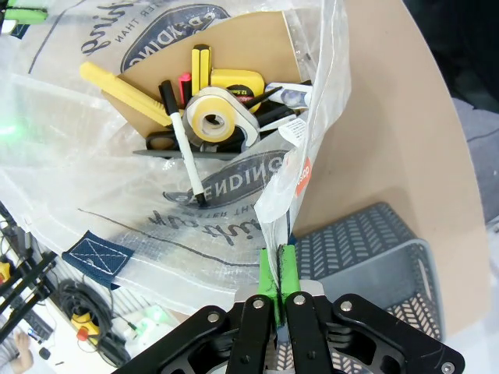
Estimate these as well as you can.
Question: 8cm wide hole, the tan tape roll at 217,107 pass or not
Answer: Yes.

Question: what is distance of the tan tape roll at 217,107 to the camera
Report lengths in centimetres. Number only.
Answer: 28.7

